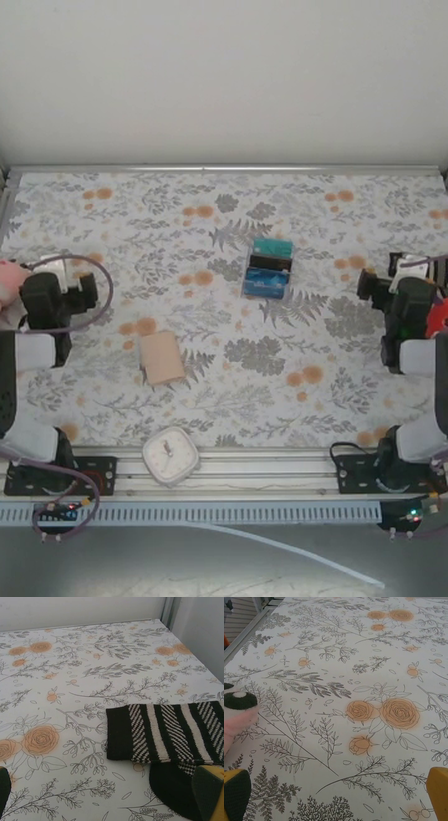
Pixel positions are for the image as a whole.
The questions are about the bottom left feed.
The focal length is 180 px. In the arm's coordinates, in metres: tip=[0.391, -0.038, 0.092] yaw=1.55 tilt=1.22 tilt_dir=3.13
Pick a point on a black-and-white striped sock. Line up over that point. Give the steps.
Black-and-white striped sock: at (175, 732)
Spot straight below the gripper: (102, 816)
Offset right in the picture ≈ 0.079 m
Offset up in the picture ≈ 0.079 m
Picture right, in the arm's axes = (cos(yaw), sin(yaw)) = (cos(1.55), sin(1.55)) = (0.021, 1.000)
Picture up, in the arm's axes = (-sin(yaw), cos(yaw)) = (-1.000, 0.021)
Move = offset right × picture right + offset up × picture up = 0.079 × (0.021, 1.000) + 0.079 × (-1.000, 0.021) = (-0.077, 0.081) m
New position = tip + move = (0.391, -0.038) + (-0.077, 0.081) = (0.314, 0.043) m
Distance to move = √((-0.077)² + 0.081²) = 0.112 m
Lined up before the move (within 0.02 m)? 0.112 ≥ 0.02, so no
